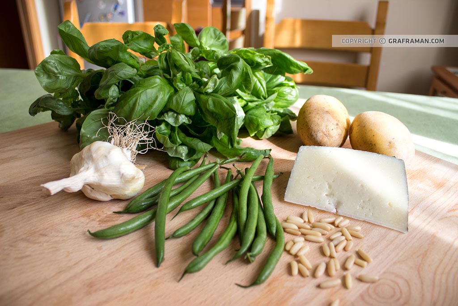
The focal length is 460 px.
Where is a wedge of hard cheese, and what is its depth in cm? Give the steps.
Location: (351, 184)
Edges: (292, 169), (408, 200)
Size in pixels = sqrt((408 - 292)**2 + (200 - 169)**2) = 120 px
Physical size ~ 10.9 cm
Depth = focal length * physical size / size in pixels = 460 * 10.9 / 120 = 41.8 cm
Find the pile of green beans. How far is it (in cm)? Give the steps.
Location: (217, 202)
Edges: (88, 230), (274, 215)
Size in pixels = sqrt((274 - 88)**2 + (230 - 215)**2) = 187 px
Physical size ~ 15.9 cm
Depth = focal length * physical size / size in pixels = 460 * 15.9 / 187 = 39.1 cm
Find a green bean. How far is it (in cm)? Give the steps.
Location: (150, 213)
Edges: (95, 237), (218, 166)
Size in pixels = sqrt((218 - 95)**2 + (237 - 166)**2) = 142 px
Physical size ~ 11.7 cm
Depth = focal length * physical size / size in pixels = 460 * 11.7 / 142 = 37.9 cm
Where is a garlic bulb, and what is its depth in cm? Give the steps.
Location: (101, 173)
Edges: (41, 185), (142, 171)
Size in pixels = sqrt((142 - 41)**2 + (185 - 171)**2) = 102 px
Physical size ~ 8.8 cm
Depth = focal length * physical size / size in pixels = 460 * 8.8 / 102 = 39.7 cm
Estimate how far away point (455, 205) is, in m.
0.42
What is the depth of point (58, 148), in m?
0.51
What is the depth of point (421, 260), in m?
0.36
